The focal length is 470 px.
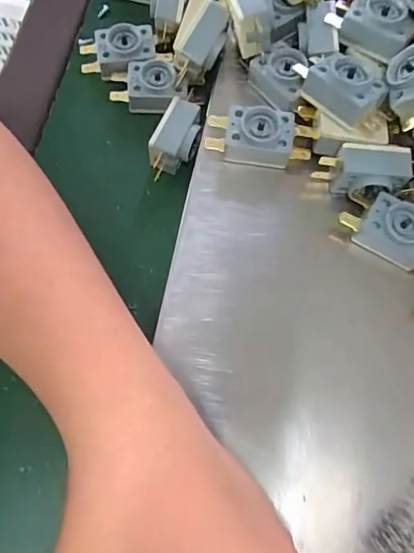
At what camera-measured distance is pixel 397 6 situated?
0.251m

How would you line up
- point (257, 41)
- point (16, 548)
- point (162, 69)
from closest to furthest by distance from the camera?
point (16, 548) → point (257, 41) → point (162, 69)

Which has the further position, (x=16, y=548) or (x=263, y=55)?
(x=263, y=55)

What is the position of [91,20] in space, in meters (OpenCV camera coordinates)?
(-0.081, -0.180, 0.326)

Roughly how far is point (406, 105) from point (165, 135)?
0.425 ft

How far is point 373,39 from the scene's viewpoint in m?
0.258

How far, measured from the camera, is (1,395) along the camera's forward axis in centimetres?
25.3

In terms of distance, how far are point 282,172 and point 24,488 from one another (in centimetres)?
21.5

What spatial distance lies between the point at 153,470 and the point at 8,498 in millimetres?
110

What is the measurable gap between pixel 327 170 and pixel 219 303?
9.6cm

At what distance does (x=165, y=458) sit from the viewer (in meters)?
0.176

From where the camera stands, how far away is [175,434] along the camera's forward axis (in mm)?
186

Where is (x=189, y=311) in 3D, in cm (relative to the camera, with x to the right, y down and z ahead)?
(-0.9, 1.8, 24.5)

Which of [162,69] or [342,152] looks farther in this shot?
[162,69]

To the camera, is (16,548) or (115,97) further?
(115,97)

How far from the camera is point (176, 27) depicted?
296 millimetres

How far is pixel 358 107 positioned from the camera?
235 millimetres

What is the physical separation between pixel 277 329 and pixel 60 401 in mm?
117

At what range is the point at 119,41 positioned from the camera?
11.47 inches

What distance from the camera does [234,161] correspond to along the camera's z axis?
26.7 centimetres

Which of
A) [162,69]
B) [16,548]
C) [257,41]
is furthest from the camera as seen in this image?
[162,69]

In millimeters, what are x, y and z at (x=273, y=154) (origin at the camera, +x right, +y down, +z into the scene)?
(36, -67, 255)
